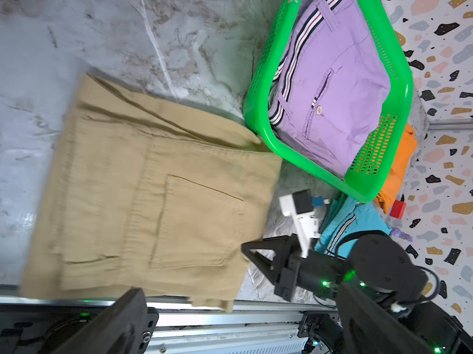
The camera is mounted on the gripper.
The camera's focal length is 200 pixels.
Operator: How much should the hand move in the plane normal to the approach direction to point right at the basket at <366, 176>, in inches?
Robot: right: 10.8 in, down: 4.1 in
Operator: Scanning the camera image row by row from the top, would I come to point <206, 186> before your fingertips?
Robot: yes
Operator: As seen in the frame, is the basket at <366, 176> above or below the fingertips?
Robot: above
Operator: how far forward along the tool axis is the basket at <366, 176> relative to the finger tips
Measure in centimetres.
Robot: 33.2 cm
